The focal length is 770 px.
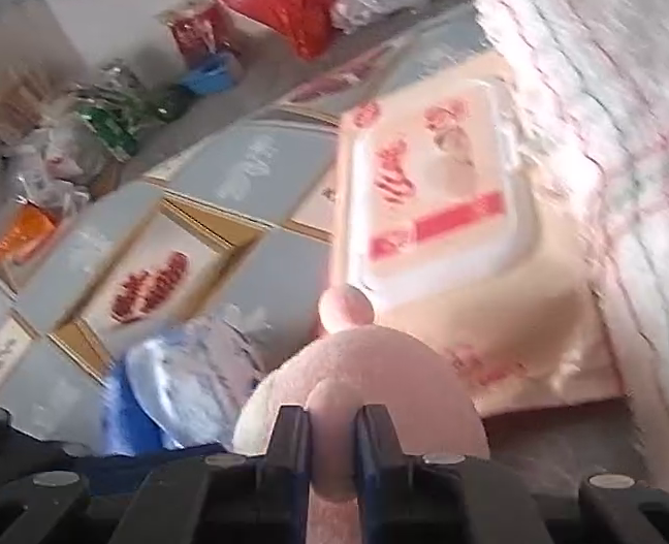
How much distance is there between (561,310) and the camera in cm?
22.9

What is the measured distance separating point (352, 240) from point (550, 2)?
0.123m

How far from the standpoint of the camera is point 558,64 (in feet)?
0.857

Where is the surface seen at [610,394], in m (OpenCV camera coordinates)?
(0.082, 0.037, 0.218)

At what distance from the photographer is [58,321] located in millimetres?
495

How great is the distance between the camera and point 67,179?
1.789 m

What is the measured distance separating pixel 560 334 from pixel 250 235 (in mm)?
245

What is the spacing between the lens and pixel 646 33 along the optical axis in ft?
0.823

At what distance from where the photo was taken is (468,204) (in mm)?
271

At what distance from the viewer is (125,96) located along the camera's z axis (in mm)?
1841

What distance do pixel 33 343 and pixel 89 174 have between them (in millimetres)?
1395

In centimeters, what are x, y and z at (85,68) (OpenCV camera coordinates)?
(-65.6, -53.3, 191.4)

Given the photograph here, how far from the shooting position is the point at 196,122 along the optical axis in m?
1.747

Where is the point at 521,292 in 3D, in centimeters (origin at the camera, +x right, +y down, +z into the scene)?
(5.9, 0.7, 23.9)

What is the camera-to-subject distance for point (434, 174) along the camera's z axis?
292mm
